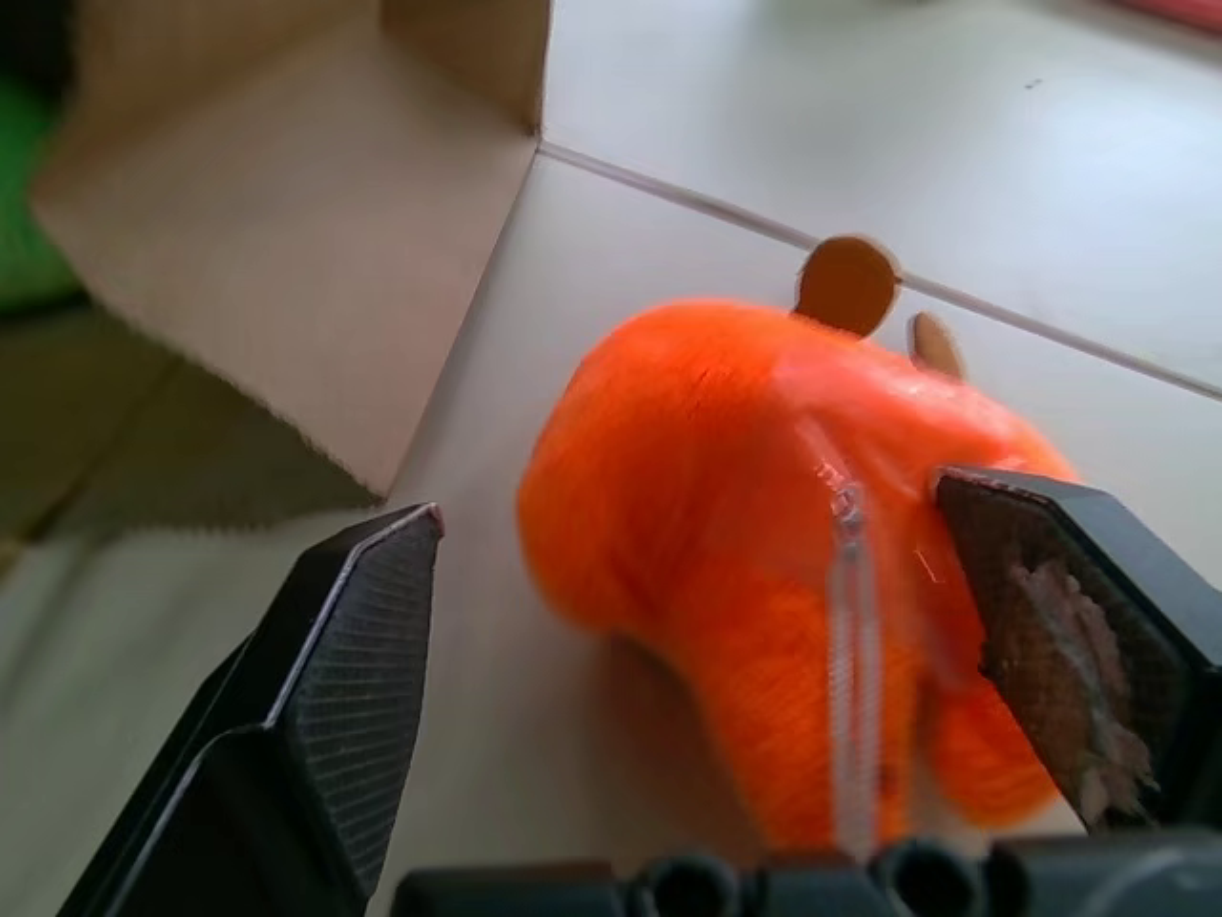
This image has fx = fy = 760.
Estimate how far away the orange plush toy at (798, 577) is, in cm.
10.9
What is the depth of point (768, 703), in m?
0.094
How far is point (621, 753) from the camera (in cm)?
12.0
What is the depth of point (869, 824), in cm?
8.5
